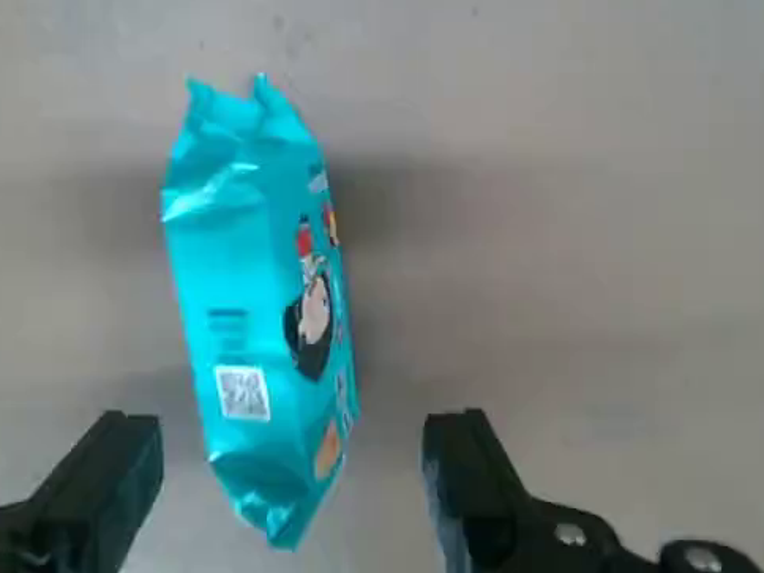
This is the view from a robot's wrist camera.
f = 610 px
How long would the teal-blue potato chips packet be if I held it up to a ruler (cm)? Reply in plain English. -> Around 12.2 centimetres, longest side.
Give me the depth of the teal-blue potato chips packet. Answer in cm. Reply in plain English. -> Depth: 15.9 centimetres.
